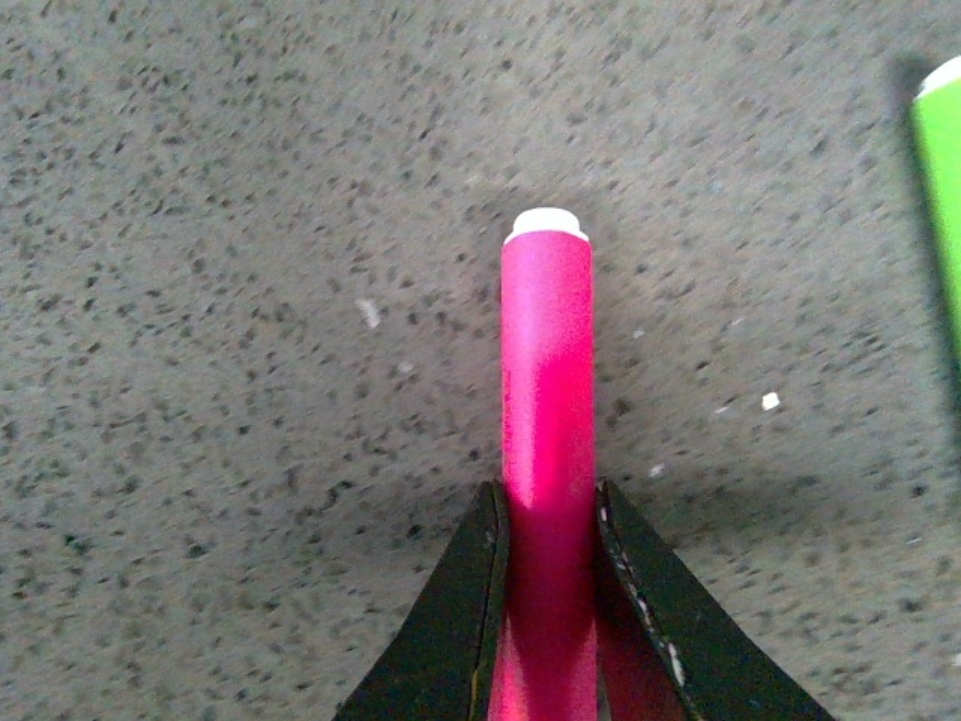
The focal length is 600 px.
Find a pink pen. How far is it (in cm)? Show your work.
Position in the image: (545, 675)
Edge pixels: (503, 464), (593, 466)
Size in the image = sqrt((593 - 503)^2 + (466 - 464)^2) = 90 px
Real size ≈ 1.4 cm
Depth = focal length * real size / size in the image = 600 * 1.4 / 90 = 9.3 cm
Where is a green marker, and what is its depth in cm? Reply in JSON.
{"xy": [936, 111], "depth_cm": 11.4}
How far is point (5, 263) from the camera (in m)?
0.108
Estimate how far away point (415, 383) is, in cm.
10.7
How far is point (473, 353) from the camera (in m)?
0.108
